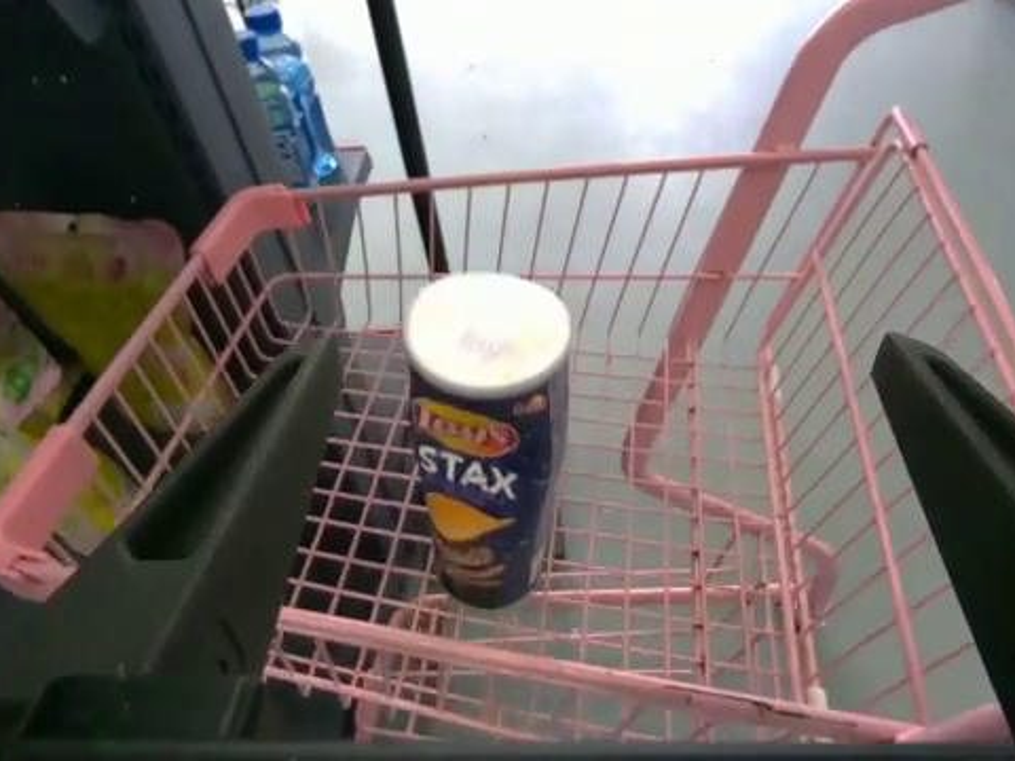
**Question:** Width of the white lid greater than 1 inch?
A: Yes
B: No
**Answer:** A: Yes

